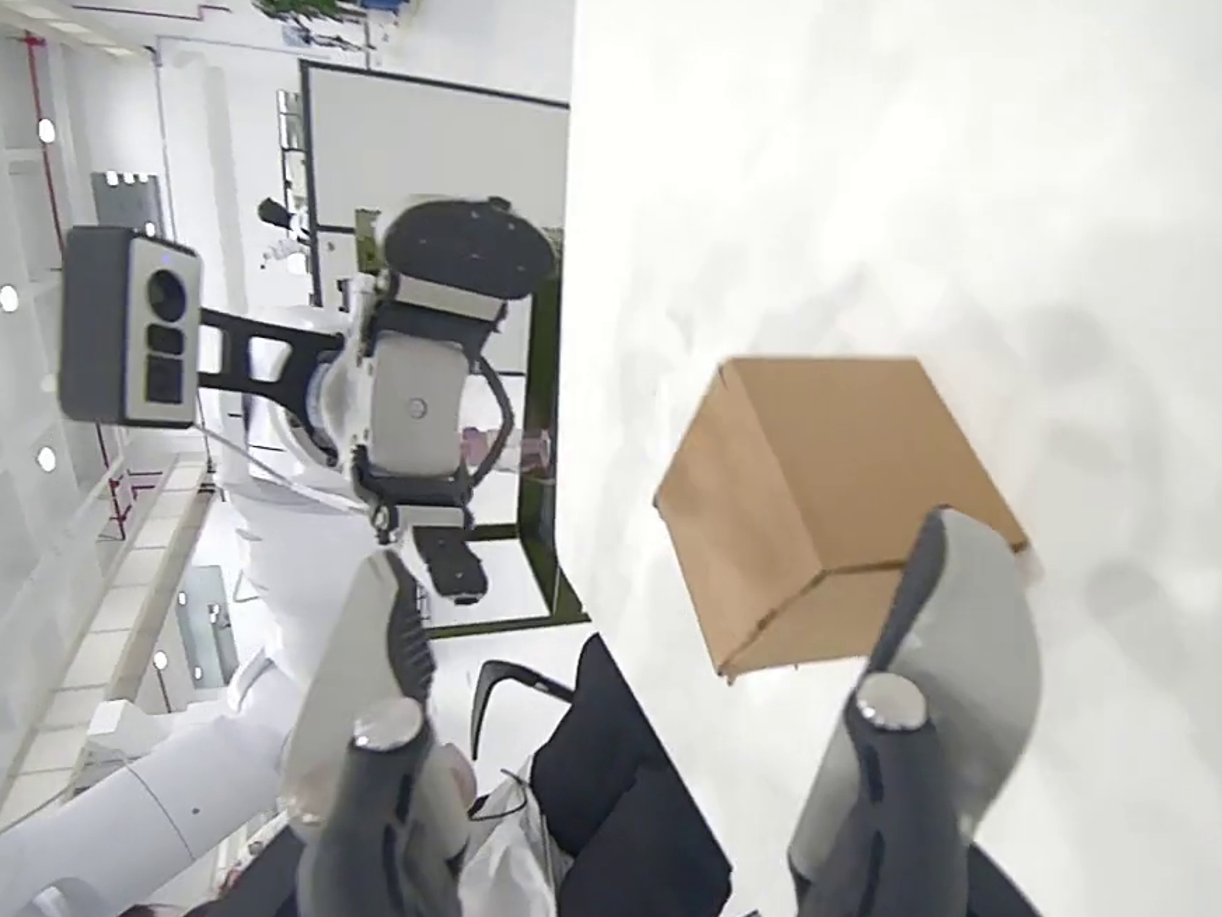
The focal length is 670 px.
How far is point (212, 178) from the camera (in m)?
5.660
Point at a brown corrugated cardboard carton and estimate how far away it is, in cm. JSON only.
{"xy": [806, 474], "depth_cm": 19.9}
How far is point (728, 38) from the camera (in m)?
0.332
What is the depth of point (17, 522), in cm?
526.9
